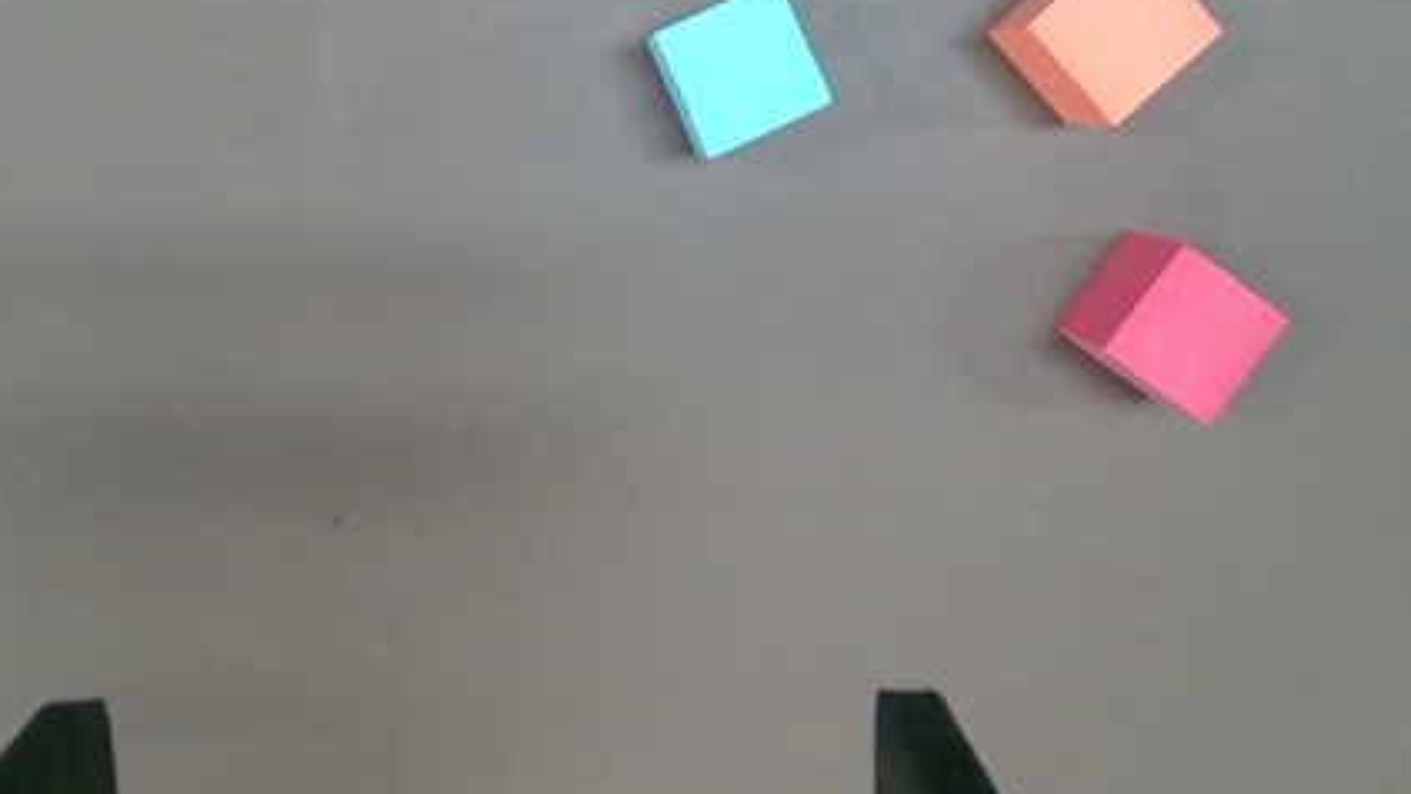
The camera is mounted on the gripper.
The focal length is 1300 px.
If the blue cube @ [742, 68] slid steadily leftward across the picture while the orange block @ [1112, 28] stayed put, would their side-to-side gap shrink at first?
No.
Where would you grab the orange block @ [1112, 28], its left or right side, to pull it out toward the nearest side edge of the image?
Right.
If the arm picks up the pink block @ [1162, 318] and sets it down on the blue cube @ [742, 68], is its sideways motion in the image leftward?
Yes.
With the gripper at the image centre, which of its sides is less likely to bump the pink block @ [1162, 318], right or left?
Left.
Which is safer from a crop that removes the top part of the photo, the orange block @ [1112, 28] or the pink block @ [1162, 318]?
The pink block.
